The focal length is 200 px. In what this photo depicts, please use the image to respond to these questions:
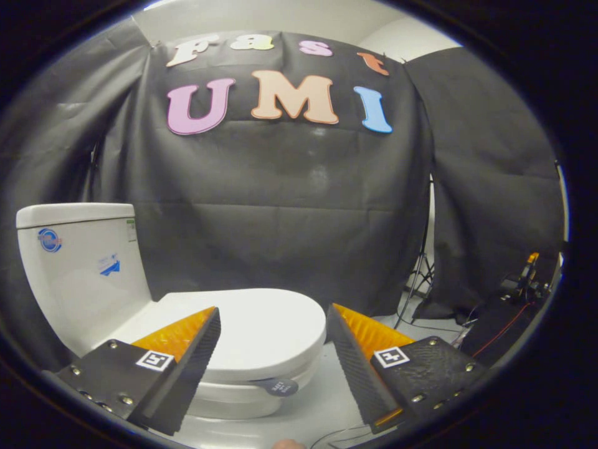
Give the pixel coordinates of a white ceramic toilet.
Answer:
(239, 399)

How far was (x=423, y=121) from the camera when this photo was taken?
0.82m

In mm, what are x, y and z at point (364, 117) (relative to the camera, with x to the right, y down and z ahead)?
(328, -587, 825)

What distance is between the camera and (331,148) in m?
0.79

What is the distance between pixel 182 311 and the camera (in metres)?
0.38

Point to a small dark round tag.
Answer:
[276,387]

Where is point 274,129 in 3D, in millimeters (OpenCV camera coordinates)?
(-88, -437, 733)

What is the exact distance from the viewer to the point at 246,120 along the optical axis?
0.70 m

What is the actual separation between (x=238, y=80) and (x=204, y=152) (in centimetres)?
44.6

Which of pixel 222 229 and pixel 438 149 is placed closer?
pixel 222 229

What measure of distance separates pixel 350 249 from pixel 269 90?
2.849 feet

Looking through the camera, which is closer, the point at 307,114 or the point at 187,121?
the point at 187,121

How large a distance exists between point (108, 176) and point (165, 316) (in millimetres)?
660

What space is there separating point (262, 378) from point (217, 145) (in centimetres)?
81.6

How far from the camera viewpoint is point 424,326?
816 mm

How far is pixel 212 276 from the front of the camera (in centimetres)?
72.5

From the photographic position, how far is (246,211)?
2.382 ft

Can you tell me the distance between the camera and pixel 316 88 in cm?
75.5

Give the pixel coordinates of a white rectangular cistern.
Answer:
(80,268)
